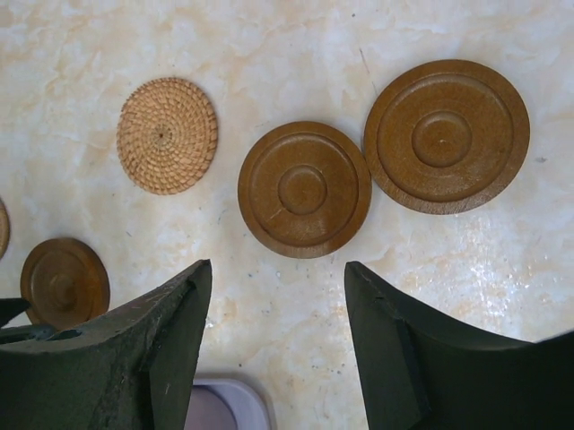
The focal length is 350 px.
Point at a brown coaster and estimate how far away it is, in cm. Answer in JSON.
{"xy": [447, 129], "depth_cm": 25.1}
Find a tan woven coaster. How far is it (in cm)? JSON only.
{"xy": [168, 121], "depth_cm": 31.9}
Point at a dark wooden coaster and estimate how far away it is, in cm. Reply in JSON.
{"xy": [65, 282], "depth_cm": 35.9}
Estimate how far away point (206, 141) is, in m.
0.308
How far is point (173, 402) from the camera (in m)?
0.097
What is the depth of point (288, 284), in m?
0.296
